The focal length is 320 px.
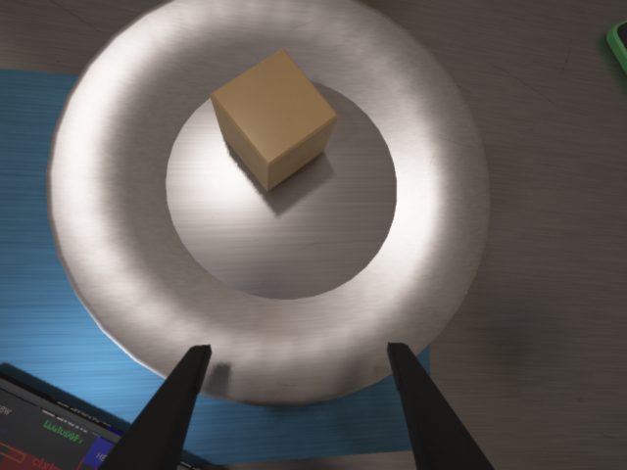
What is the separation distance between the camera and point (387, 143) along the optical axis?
216 mm

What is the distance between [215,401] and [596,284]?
268 mm

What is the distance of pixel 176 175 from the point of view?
19.3 centimetres

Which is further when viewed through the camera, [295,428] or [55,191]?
[295,428]

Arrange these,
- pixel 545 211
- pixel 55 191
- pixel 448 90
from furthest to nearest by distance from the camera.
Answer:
pixel 545 211, pixel 448 90, pixel 55 191

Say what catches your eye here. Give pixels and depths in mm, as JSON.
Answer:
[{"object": "plate", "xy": [245, 248], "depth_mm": 193}, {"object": "cube", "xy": [273, 118], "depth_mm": 159}]

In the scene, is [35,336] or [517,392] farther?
[517,392]

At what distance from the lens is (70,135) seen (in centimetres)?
17.2

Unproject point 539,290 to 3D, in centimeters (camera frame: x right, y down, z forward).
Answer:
(15.6, 3.8, 22.3)

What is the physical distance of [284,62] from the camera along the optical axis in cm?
16.4

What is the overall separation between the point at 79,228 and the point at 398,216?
0.595 feet

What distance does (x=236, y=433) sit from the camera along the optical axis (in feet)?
0.596

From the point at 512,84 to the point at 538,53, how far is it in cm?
3.8

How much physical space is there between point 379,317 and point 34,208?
207 millimetres

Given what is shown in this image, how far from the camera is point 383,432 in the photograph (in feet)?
0.634

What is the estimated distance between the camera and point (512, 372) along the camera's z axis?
0.212m

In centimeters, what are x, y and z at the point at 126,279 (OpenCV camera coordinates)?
(-9.9, 2.4, 17.1)

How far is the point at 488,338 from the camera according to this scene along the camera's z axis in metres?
0.213
